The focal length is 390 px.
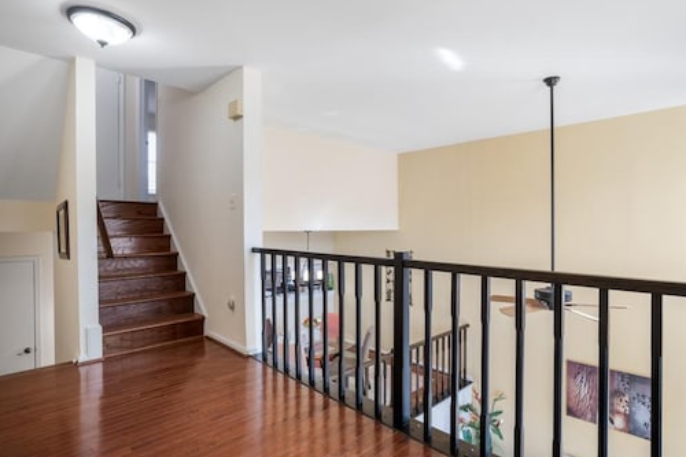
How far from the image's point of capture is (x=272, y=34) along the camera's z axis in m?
2.52

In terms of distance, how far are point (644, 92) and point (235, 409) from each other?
420 cm

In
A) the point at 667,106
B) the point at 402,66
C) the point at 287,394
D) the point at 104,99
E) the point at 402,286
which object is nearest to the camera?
the point at 402,286

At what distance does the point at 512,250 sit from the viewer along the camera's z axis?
16.2 feet

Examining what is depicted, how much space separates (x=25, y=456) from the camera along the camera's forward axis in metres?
1.81

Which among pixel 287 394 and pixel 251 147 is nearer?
pixel 287 394

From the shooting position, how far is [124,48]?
2.76 meters

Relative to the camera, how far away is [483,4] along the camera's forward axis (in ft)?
6.83

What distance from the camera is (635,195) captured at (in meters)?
3.96

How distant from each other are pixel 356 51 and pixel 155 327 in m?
2.79

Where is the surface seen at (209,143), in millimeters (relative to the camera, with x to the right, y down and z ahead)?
(-1206, -772, 3586)

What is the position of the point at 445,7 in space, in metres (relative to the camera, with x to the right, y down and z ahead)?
(0.57, -1.23, 2.12)

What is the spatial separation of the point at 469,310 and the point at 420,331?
94 cm

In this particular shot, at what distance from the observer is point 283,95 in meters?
3.73

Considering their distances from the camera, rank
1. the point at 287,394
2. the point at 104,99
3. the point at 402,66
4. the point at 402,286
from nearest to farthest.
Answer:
the point at 402,286, the point at 287,394, the point at 402,66, the point at 104,99

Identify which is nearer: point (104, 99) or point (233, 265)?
point (233, 265)

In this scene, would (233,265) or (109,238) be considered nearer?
(233,265)

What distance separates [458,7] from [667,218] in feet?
10.9

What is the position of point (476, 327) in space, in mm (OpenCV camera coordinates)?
(1943, 1429, 5458)

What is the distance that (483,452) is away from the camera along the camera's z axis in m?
1.67

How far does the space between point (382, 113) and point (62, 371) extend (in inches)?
142

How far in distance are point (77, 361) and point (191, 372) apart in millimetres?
922

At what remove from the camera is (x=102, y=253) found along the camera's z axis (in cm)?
392
